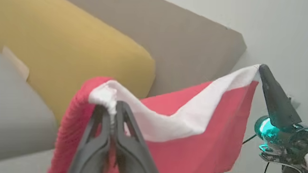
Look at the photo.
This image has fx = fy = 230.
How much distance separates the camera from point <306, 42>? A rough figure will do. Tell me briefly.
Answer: About 40 inches.
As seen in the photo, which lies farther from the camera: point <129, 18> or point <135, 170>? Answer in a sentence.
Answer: The farther one is point <129, 18>.
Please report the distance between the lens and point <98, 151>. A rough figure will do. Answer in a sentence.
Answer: I'd estimate 3 inches.
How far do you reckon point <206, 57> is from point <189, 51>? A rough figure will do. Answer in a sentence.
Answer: My estimate is 3 inches.
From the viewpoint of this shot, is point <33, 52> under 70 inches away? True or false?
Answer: true
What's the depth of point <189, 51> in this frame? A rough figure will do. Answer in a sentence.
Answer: The camera is 38 inches from point <189, 51>.
